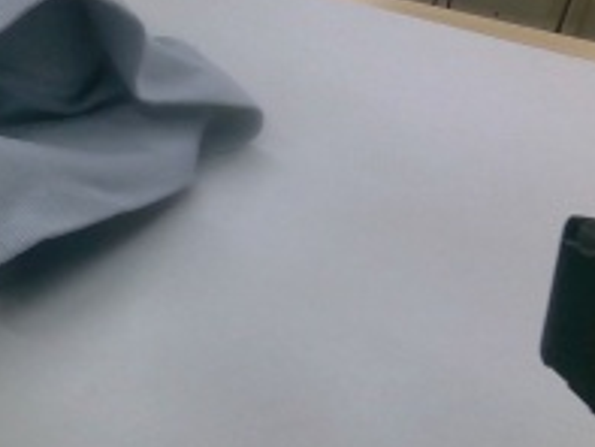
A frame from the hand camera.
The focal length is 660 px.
shallower of the spot at (203,116) and the spot at (7,70): The spot at (7,70).
additional distance the spot at (472,285) beyond the spot at (581,427): 4.0 cm.
the spot at (342,218) z distance from camera: 25.2 cm.
Euclidean distance the spot at (581,427) to the spot at (203,116): 16.2 cm.
